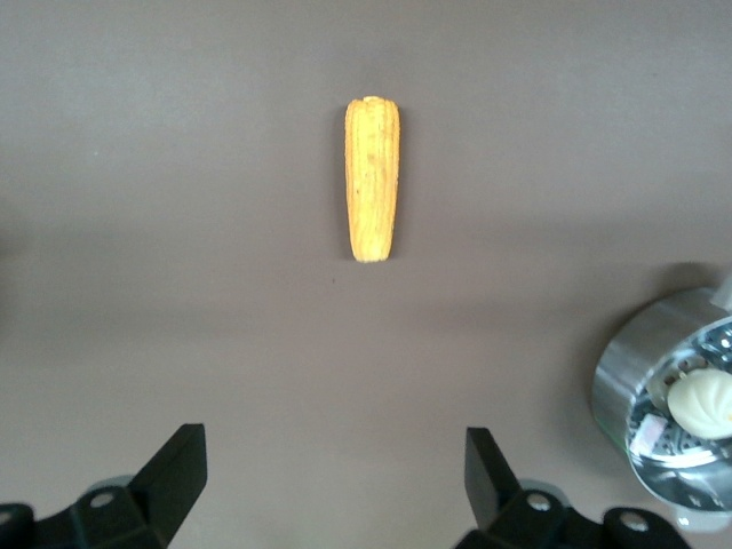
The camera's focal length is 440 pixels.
Give me the range from the camera to the white bun @ (700, 400). about 485 millimetres
please estimate depth for the point at (79, 517) about 99 millimetres
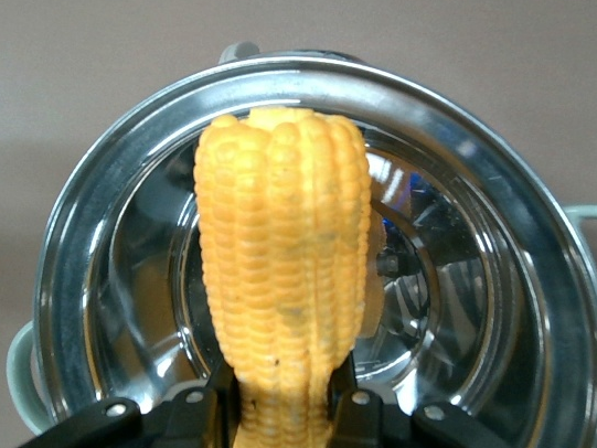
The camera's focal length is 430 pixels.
Give me the range from the camera to the point at (65, 302). about 194 millimetres
please estimate depth for the point at (238, 304) about 135 millimetres
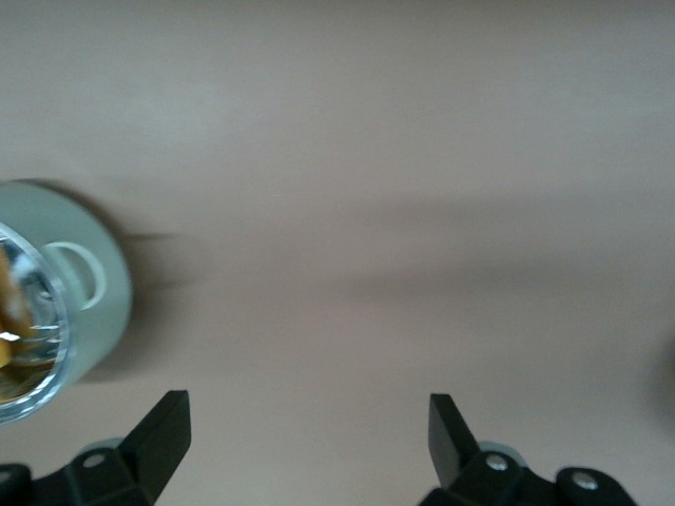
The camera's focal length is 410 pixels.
Give me the range from the camera to the pot @ (96, 306). about 417 millimetres
please estimate depth for the point at (261, 350) about 547 millimetres
